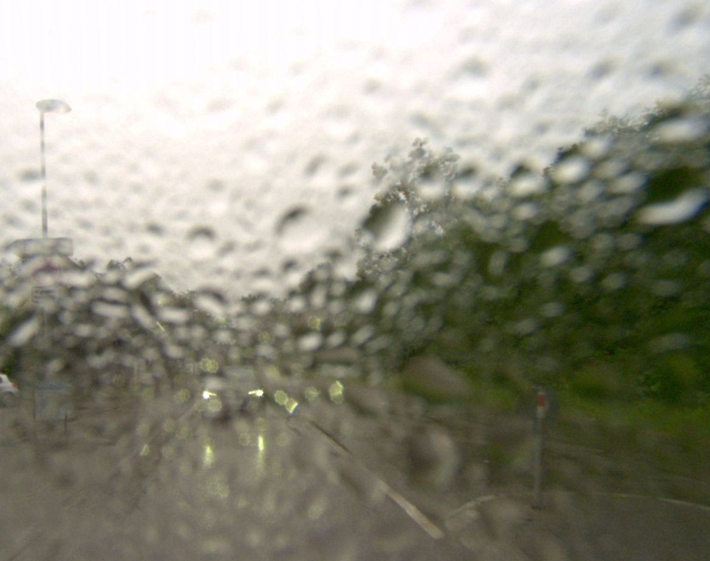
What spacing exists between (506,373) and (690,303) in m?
6.30

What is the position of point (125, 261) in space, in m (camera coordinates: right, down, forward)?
(-11.77, -1.11, 26.88)

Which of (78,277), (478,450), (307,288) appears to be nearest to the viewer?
(478,450)

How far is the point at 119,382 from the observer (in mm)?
27230

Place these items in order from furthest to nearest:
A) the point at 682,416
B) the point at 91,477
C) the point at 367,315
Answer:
1. the point at 367,315
2. the point at 682,416
3. the point at 91,477

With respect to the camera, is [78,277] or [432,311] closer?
[432,311]

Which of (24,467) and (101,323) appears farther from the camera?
(101,323)

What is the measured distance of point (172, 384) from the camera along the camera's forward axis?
34194 mm

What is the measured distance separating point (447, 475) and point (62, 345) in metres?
24.1

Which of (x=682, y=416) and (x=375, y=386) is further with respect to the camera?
(x=375, y=386)

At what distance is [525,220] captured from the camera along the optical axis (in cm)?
1874

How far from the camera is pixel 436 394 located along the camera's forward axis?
20.6m

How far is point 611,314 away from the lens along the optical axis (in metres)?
15.1

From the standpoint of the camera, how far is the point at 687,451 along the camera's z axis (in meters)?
10.6

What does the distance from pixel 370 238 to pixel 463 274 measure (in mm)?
13640

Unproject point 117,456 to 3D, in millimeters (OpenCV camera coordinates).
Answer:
(-4150, 3038, 8740)

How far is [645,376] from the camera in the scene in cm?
1434

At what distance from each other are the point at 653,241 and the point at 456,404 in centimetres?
682

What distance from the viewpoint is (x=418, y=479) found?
289 inches

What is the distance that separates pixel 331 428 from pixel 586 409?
5.61 m

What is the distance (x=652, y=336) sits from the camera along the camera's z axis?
1377 centimetres

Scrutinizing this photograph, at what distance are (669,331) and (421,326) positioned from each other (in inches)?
607

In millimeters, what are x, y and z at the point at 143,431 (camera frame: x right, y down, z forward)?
(-4975, 3496, 11923)
